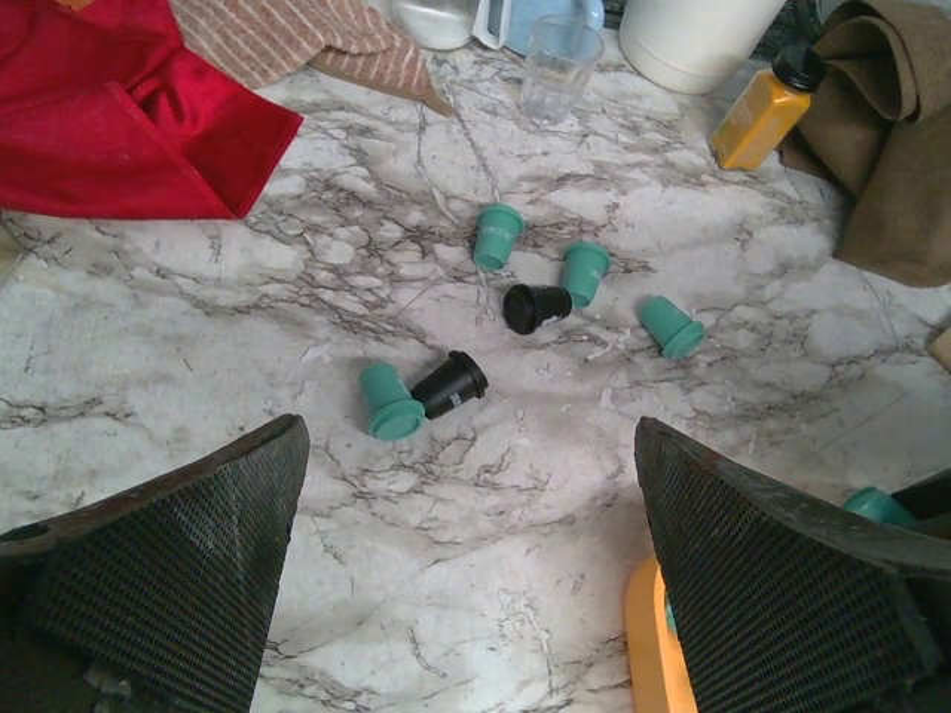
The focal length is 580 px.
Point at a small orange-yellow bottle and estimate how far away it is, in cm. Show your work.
Pixel: (774, 100)
Edges: (744, 90), (790, 128)
Size in the image = √((790 - 744)² + (128 - 90)²) = 60 px
True size ≈ 5.2 cm
Distance from the camera = focal length × true size / size in the image = 580 × 5.2 / 60 = 50.3 cm
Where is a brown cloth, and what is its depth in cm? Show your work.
Pixel: (259, 40)
Edges: (180, 27), (424, 60)
Size in the image = √((424 - 180)² + (60 - 27)²) = 246 px
True size ≈ 19.6 cm
Distance from the camera = focal length × true size / size in the image = 580 × 19.6 / 246 = 46.2 cm
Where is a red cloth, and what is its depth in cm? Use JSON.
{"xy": [124, 127], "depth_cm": 37.1}
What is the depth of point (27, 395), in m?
0.335
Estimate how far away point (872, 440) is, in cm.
44.9
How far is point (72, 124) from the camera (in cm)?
36.2
